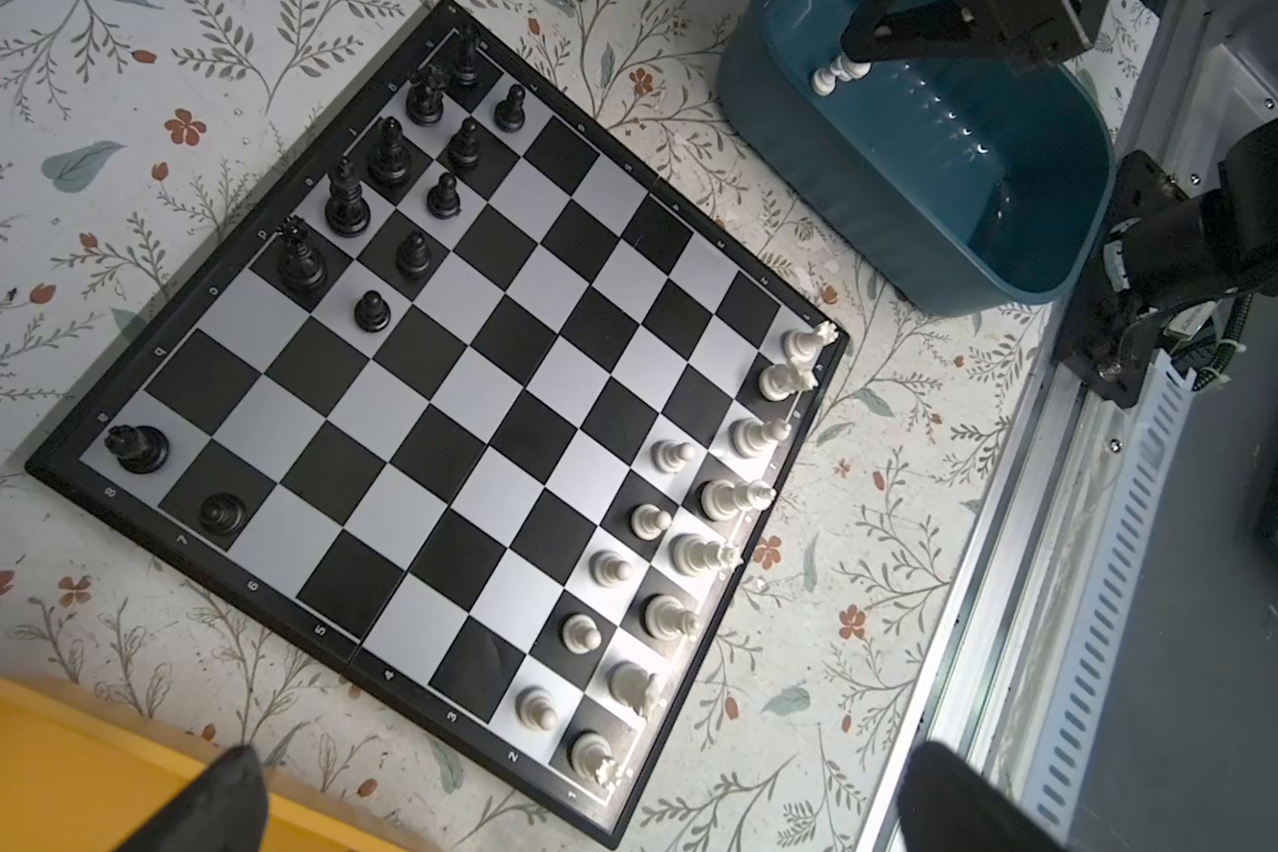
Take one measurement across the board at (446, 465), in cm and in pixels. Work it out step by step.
Actual size ≈ 27.7 cm
Opposite edges: (319, 658), (646, 167)
Size in the image = √((646 - 319)² + (658 - 167)²) = 590 px
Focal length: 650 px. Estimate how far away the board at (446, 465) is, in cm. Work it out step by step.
Distance from the camera = focal length × actual size / size in the image = 650 × 27.7 / 590 = 30.5 cm
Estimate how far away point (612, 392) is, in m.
0.327
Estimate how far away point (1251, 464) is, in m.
0.492
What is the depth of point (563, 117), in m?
0.348
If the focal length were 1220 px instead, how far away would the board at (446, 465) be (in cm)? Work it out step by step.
Distance from the camera = focal length × actual size / size in the image = 1220 × 27.7 / 590 = 57.3 cm
